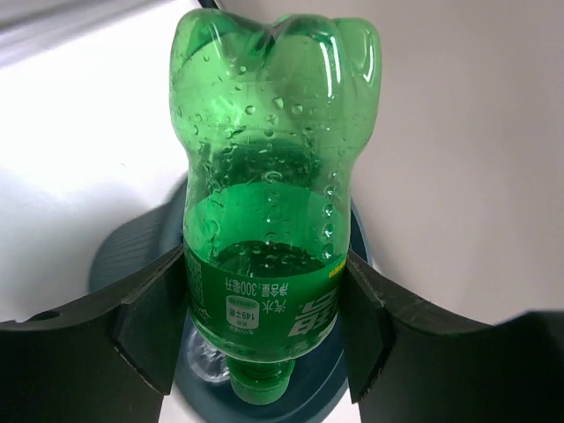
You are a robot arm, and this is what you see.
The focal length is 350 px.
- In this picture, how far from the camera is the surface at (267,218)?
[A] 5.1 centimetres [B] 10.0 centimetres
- [B]
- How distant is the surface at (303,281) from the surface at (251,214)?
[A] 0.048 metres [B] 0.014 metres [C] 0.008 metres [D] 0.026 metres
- [D]
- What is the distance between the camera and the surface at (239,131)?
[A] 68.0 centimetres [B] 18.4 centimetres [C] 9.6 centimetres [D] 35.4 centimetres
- [C]
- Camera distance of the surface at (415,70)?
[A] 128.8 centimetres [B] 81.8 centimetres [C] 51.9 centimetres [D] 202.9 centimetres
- [C]
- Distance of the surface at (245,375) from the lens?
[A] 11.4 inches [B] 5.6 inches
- [B]
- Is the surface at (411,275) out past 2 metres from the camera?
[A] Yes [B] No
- [B]
